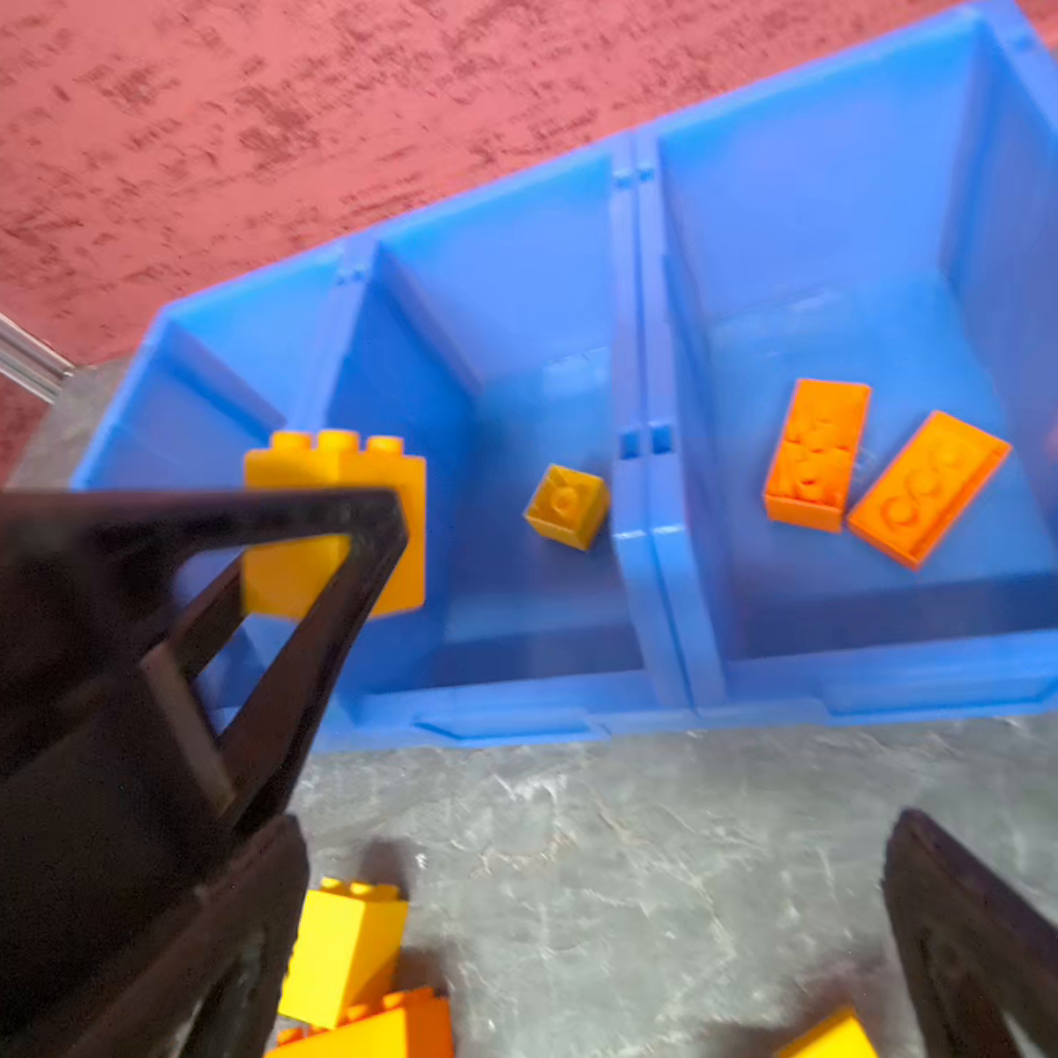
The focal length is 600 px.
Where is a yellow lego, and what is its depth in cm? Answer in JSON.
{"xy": [571, 501], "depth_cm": 30.6}
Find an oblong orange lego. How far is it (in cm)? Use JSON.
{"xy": [953, 457], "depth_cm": 25.4}
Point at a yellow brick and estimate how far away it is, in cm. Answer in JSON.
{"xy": [353, 916], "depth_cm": 23.6}
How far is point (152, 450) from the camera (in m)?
0.342
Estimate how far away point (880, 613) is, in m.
0.247
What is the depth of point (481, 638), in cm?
30.7
